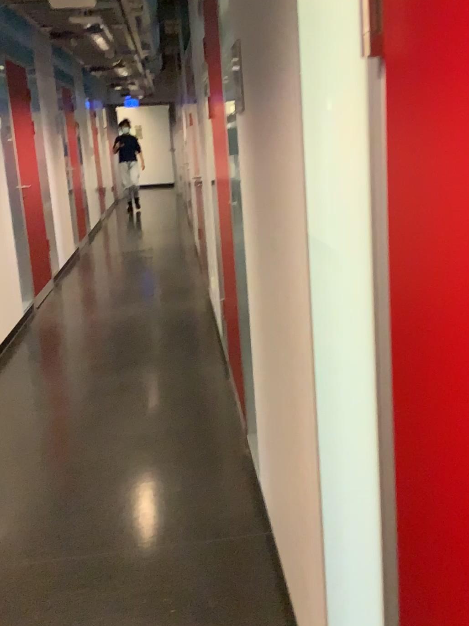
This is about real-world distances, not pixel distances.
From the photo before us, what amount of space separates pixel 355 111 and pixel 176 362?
3.75m

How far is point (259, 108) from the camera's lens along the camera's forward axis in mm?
1714

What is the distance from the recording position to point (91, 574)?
2503mm

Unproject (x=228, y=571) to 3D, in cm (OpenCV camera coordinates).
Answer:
(-2, 85, 247)

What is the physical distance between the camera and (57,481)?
316 cm

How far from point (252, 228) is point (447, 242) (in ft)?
4.28

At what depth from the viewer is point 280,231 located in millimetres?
1734

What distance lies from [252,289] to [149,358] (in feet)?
9.01

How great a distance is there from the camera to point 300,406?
1786mm

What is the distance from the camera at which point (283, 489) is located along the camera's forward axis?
218 centimetres

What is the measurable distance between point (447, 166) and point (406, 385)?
288 mm

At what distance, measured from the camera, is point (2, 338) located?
5.08m

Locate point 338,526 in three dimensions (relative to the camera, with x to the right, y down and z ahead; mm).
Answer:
(193, 396, 1373)

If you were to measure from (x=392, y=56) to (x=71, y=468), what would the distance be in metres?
2.85

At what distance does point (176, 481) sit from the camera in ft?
10.2

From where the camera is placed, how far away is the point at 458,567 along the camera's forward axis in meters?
0.72

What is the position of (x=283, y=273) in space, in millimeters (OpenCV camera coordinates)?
(119, -98, 1771)
